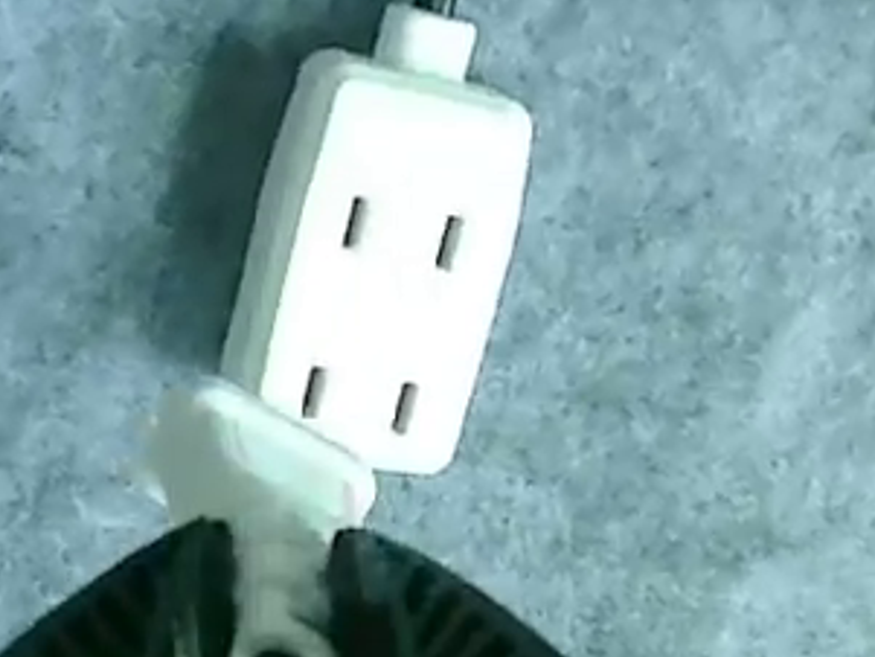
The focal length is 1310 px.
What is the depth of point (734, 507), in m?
0.205
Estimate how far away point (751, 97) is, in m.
0.181
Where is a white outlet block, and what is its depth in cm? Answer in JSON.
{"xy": [382, 260], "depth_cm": 16.0}
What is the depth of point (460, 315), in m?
0.165
